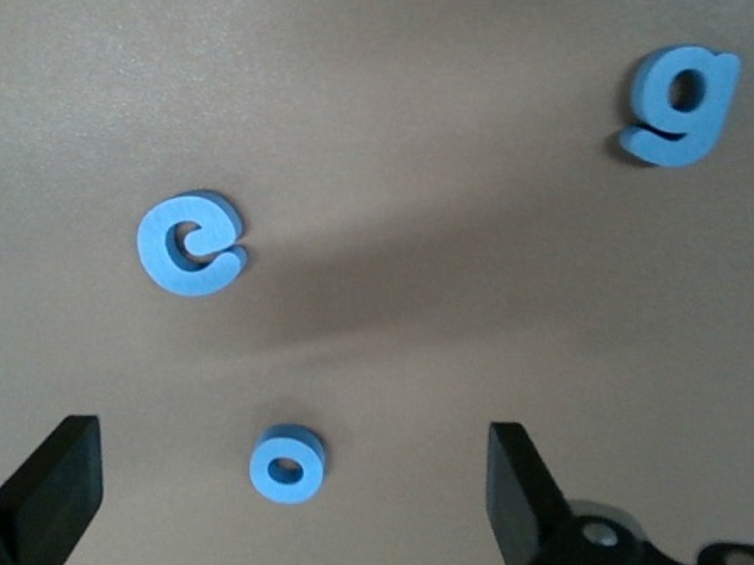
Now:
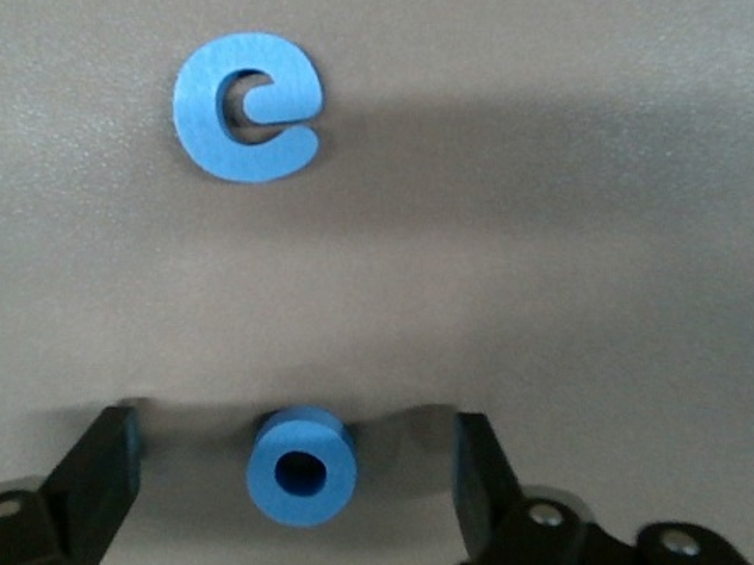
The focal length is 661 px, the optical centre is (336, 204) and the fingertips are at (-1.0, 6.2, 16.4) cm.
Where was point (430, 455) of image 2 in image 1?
[376, 444]
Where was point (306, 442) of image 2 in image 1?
[285, 451]
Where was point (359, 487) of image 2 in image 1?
[327, 473]
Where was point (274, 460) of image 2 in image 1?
[266, 464]
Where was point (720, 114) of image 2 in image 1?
[542, 174]
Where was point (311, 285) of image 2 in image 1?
[263, 354]
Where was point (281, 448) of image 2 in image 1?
[269, 456]
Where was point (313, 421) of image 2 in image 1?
[289, 437]
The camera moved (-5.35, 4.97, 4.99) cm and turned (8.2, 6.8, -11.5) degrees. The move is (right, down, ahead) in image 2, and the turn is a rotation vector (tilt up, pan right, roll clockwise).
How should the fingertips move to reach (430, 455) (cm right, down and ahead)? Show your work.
Same point in image 1: (376, 444)
Lens distortion: small
Without the rotation = (376, 444) rotated by (-8.2, -6.8, 11.5) degrees = (236, 554)
Shift in x = 236 - 430 = -194 px
Pixels from centre = 236 - 336 = -100 px
Depth = (focal length × move right - pixels from centre × move ahead) / shift = (661 × (-5.35) - (-100) × 4.99) / (-194) = (-3536.35 - (-499)) / (-194) = -3037.35 / (-194) = 15.7 cm
Right of the camera = (x - centre x) × depth / focal length = (430 - 336) × 15.7 / 661 = 2.2 cm
Down from the camera = (y - centre y) × depth / focal length = (455 - 204) × 15.7 / 661 = 6.0 cm
Offset = (right, down, depth) - fingertips = (2.2, 6.0, 15.7) - (-1.0, 6.2, 16.4) = (3.2, -0.2, -0.7) cm
Between the fingers? maybe
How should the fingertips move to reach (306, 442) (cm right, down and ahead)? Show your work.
Same point in image 1: (285, 451)
Lens distortion: small
Without the rotation = (285, 451) rotated by (-8.2, -6.8, 11.5) degrees = (136, 547)
Shift in x = 136 - 306 = -170 px
Pixels from centre = 136 - 336 = -200 px
Depth = (focal length × move right - pixels from centre × move ahead) / shift = (661 × (-5.35) - (-200) × 4.99) / (-170) = (-3536.35 - (-998)) / (-170) = -2538.35 / (-170) = 14.9 cm
Right of the camera = (x - centre x) × depth / focal length = (306 - 336) × 14.9 / 661 = -0.7 cm
Down from the camera = (y - centre y) × depth / focal length = (442 - 204) × 14.9 / 661 = 5.4 cm
Offset = (right, down, depth) - fingertips = (-0.7, 5.4, 14.9) - (-1.0, 6.2, 16.4) = (0.3, -0.8, -1.5) cm
Between the fingers? yes
